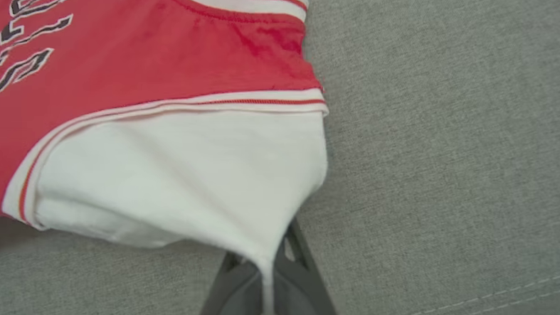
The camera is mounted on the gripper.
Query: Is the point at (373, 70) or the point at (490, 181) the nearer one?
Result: The point at (490, 181).
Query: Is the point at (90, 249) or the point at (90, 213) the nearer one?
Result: The point at (90, 213).
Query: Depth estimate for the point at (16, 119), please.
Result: 17.5 cm.
